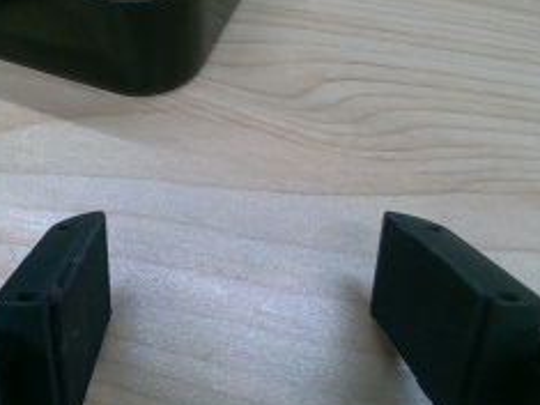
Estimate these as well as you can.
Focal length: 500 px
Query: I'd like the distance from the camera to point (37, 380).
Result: 6.2 cm
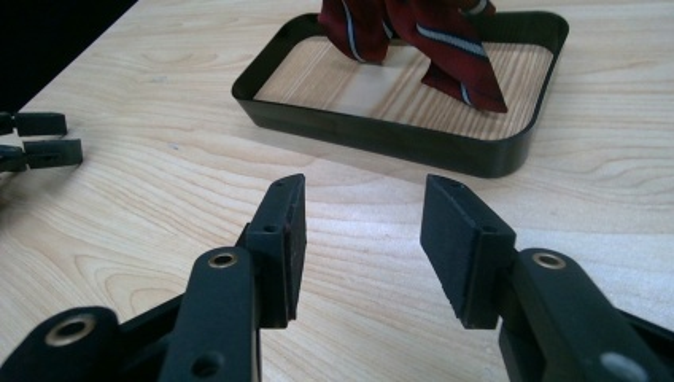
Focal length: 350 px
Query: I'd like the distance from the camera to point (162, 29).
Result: 44.6 cm
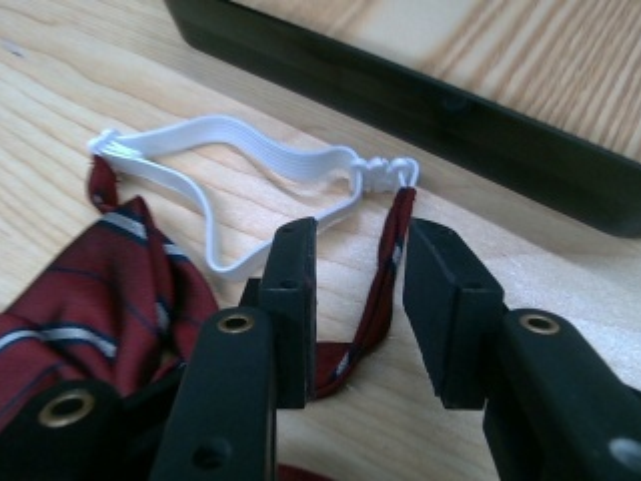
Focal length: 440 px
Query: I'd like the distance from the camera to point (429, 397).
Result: 11.4 cm
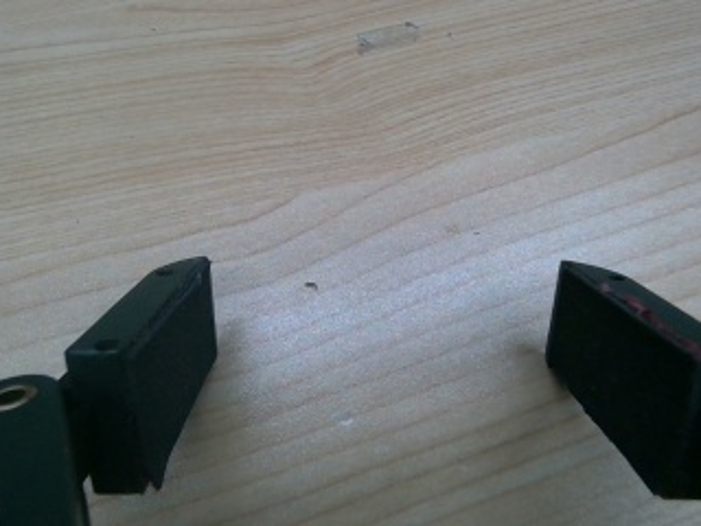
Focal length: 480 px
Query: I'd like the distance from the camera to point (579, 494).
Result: 9.8 cm
